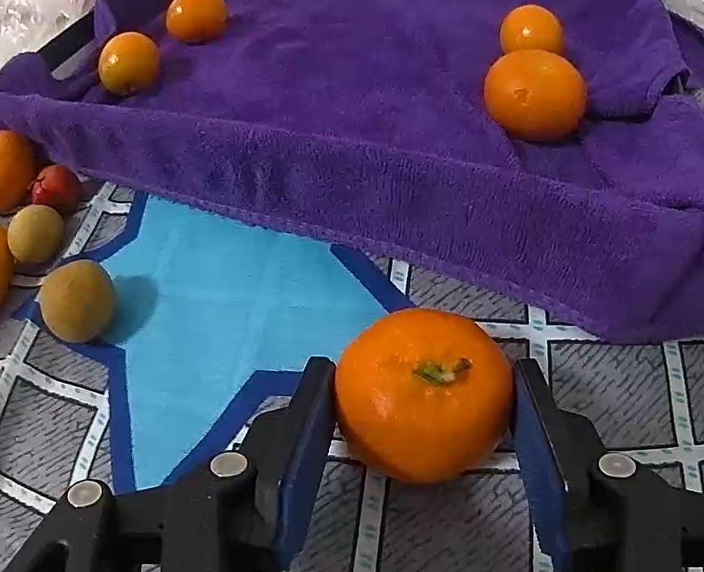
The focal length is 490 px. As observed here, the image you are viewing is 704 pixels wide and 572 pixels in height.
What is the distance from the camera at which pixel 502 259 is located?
0.137 m

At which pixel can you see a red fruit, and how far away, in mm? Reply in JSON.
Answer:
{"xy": [57, 187], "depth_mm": 177}

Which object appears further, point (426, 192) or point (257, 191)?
point (257, 191)

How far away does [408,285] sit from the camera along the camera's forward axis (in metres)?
0.152

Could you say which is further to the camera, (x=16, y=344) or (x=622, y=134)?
(x=622, y=134)

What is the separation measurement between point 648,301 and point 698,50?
0.641 feet

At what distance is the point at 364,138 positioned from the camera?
187mm

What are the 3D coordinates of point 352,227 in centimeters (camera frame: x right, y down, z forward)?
(0.0, -1.8, 15.4)

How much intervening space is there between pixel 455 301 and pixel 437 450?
59mm

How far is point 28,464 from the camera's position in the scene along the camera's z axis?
0.125m

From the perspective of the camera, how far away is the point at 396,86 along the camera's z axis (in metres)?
0.205

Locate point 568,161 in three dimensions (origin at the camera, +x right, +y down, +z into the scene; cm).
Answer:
(8.0, -4.6, 16.8)

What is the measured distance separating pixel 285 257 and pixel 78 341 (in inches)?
3.02

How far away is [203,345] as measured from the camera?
0.486ft

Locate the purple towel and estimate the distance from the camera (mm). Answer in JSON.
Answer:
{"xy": [373, 118], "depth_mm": 194}

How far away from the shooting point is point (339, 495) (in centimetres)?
11.8

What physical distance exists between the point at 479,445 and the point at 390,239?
74 millimetres

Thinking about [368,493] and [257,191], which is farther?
[257,191]

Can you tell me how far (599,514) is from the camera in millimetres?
66
